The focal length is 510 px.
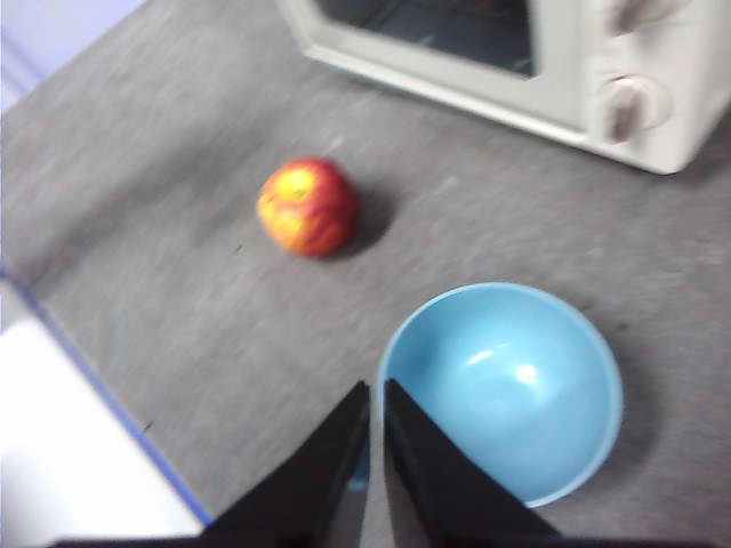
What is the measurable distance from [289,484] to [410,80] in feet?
1.35

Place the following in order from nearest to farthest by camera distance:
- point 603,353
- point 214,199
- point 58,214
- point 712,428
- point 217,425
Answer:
point 603,353
point 712,428
point 217,425
point 214,199
point 58,214

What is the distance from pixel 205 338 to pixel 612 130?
0.32 meters

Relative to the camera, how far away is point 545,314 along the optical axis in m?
0.29

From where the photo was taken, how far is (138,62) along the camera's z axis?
0.66 metres

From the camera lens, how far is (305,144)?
1.603 ft

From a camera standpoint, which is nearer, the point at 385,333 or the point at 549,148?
the point at 385,333

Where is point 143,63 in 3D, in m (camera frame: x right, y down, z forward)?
(-0.293, -0.265, 0.656)

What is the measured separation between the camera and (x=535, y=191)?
0.39m

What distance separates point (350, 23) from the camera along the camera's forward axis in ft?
1.42

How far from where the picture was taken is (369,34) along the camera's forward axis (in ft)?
1.39

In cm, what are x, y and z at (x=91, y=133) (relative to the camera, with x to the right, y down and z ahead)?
(-33.0, -16.3, 60.4)

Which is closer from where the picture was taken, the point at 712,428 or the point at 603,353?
the point at 603,353

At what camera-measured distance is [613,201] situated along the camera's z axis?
1.191 feet

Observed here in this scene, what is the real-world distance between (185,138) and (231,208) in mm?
131

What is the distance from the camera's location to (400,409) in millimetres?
104

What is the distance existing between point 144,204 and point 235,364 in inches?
8.74
